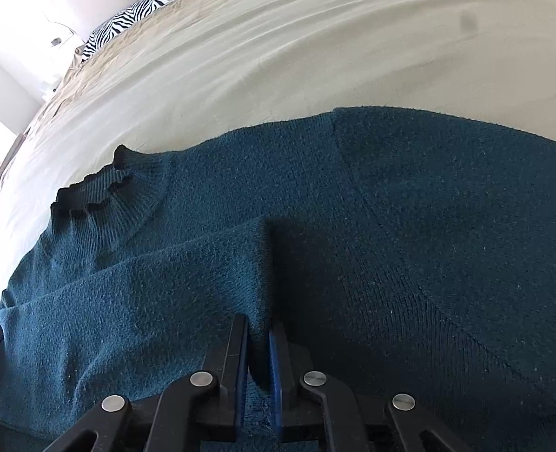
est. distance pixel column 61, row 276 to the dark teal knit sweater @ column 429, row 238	0.24 m
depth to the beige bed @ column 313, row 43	0.22 m
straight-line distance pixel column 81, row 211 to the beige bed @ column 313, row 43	0.24 m
